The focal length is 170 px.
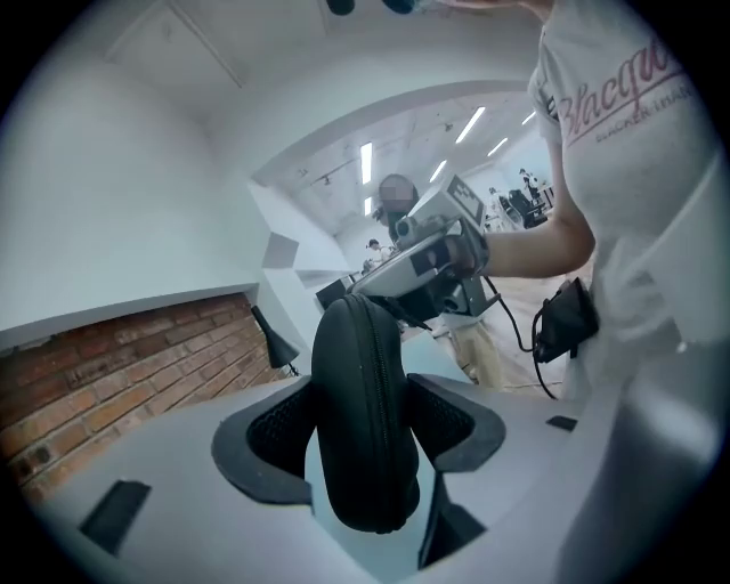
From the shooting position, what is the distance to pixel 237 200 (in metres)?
0.99

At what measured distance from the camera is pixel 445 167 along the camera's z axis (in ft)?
12.37

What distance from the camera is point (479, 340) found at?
0.75 meters

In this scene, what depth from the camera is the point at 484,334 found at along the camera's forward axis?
29.65 inches

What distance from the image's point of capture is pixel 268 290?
3.168ft

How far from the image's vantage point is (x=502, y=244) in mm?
187

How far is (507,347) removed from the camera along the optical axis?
43.32 inches
